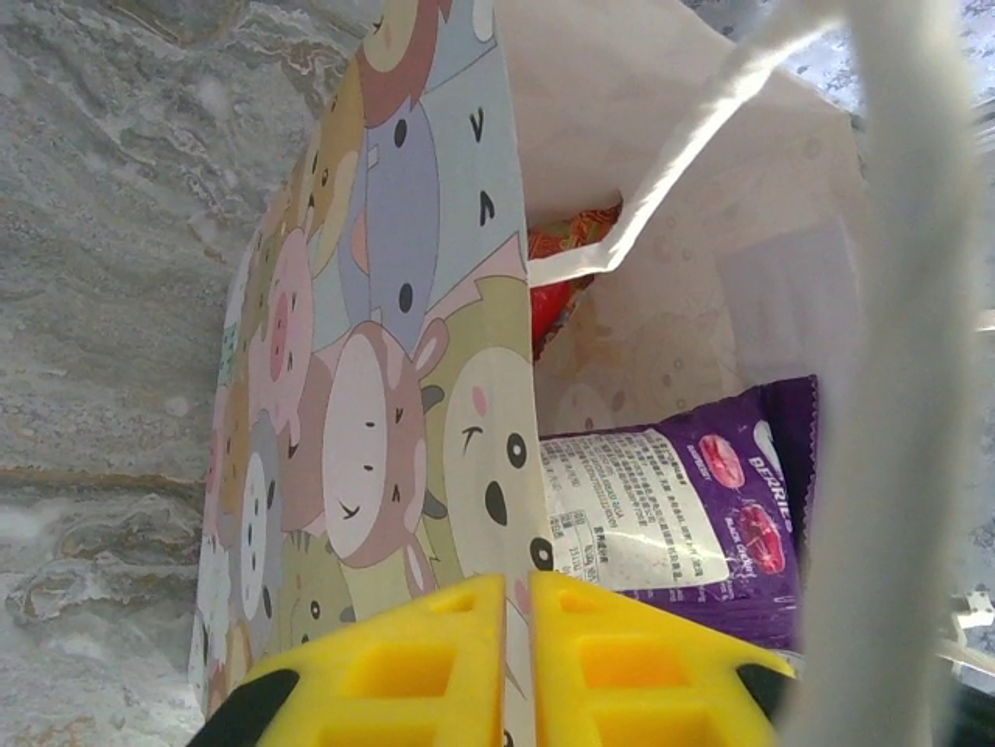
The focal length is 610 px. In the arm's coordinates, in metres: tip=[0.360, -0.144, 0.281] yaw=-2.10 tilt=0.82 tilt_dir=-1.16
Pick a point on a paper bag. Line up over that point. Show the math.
Paper bag: at (375, 475)
Where the gripper would land: (425, 577)
Error right in the picture: about -0.005 m
Error up in the picture: about 0.020 m
Picture right, in the arm's axes = (cos(yaw), sin(yaw)) = (cos(-2.10), sin(-2.10)) = (-0.505, -0.863)
Picture up, in the arm's axes = (-sin(yaw), cos(yaw)) = (0.863, -0.505)
Move = error right * picture right + error up * picture up = -0.005 * (-0.505, -0.863) + 0.020 * (0.863, -0.505) = (0.020, -0.006) m
New position = tip + move = (0.360, -0.144) + (0.020, -0.006) = (0.380, -0.150) m
Distance to move = sqrt(0.020^2 + (-0.006)^2) = 0.021 m
Lined up to begin with (within 0.02 m)? 0.021 >= 0.02, so no
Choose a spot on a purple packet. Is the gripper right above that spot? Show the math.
Purple packet: at (675, 512)
Where the gripper would land: (425, 577)
Error right in the picture: about 0.066 m
Error up in the picture: about 0.011 m
Picture right, in the arm's axes = (cos(yaw), sin(yaw)) = (cos(-2.10), sin(-2.10)) = (-0.505, -0.863)
Picture up, in the arm's axes = (-sin(yaw), cos(yaw)) = (0.863, -0.505)
Move = error right * picture right + error up * picture up = 0.066 * (-0.505, -0.863) + 0.011 * (0.863, -0.505) = (-0.024, -0.063) m
New position = tip + move = (0.360, -0.144) + (-0.024, -0.063) = (0.336, -0.207) m
Distance to move = sqrt((-0.024)^2 + (-0.063)^2) = 0.067 m
Lined up (within 0.02 m)? 0.067 >= 0.02, so no
